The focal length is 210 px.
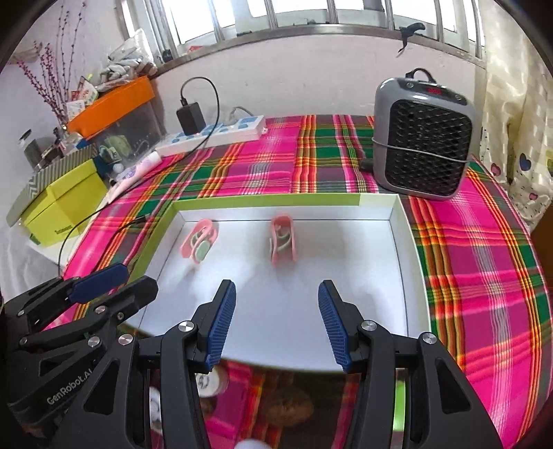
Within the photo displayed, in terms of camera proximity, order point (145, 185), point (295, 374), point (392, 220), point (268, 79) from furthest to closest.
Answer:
point (268, 79)
point (145, 185)
point (392, 220)
point (295, 374)

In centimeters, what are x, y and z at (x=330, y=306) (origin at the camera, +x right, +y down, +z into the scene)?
(2.6, 3.6, 9.5)

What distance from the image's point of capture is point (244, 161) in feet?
1.05

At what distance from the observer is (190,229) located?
0.779ft

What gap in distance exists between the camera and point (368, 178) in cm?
24.3

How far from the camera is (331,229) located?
0.20 meters

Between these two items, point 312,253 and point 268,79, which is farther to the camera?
point 268,79

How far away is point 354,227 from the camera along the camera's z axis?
198mm

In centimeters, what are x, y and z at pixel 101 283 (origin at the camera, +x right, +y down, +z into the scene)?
(-13.5, 4.0, 12.1)

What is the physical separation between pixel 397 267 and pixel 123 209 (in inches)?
16.12

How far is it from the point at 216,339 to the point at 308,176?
225 millimetres

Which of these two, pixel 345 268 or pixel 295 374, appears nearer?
pixel 295 374

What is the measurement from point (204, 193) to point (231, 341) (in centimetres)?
20.2

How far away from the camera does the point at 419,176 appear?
18.2 centimetres

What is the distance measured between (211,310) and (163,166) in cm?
39.6

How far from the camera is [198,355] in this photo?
2.58 inches

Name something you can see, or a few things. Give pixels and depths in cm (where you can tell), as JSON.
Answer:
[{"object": "yellow-green box", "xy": [58, 203]}, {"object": "grey fan heater", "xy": [423, 147], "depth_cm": 16.0}]

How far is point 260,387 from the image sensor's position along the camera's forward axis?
122mm
